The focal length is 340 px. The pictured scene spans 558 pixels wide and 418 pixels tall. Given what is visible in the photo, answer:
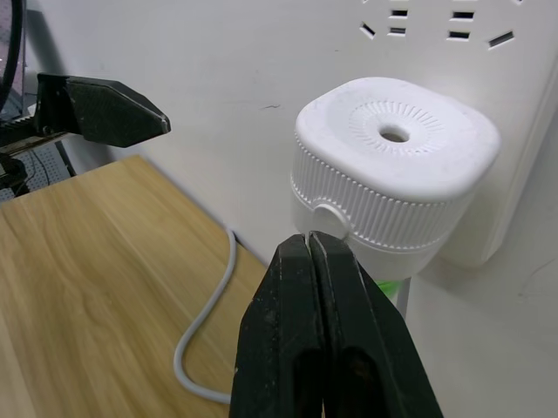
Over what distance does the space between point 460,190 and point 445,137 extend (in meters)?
0.024

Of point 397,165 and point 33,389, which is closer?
point 397,165

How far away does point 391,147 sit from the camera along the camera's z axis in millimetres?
109

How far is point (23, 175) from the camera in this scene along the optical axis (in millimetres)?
174

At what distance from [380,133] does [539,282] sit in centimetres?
11.5

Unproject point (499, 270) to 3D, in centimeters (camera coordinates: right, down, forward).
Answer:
(11.0, 3.0, 17.1)

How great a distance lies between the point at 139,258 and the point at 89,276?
0.177ft

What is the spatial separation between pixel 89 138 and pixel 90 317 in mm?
251

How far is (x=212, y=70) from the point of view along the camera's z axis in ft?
0.960

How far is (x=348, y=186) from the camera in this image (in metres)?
0.106

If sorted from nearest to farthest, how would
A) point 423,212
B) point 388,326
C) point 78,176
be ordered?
point 388,326 < point 423,212 < point 78,176

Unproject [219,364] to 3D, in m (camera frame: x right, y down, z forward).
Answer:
(-0.056, 0.137, 0.301)

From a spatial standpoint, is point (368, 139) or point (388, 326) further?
point (368, 139)

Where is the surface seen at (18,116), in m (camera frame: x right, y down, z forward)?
(-0.134, -0.048, 0.169)

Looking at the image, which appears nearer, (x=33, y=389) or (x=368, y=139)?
(x=368, y=139)

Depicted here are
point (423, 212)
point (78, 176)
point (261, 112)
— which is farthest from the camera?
point (78, 176)

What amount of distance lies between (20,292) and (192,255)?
0.179 m

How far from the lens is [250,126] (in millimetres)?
289

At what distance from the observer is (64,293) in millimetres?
353

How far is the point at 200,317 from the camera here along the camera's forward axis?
0.332 m

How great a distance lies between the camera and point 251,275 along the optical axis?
14.75 inches

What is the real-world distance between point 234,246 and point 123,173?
0.243 m

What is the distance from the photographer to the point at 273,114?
259 millimetres
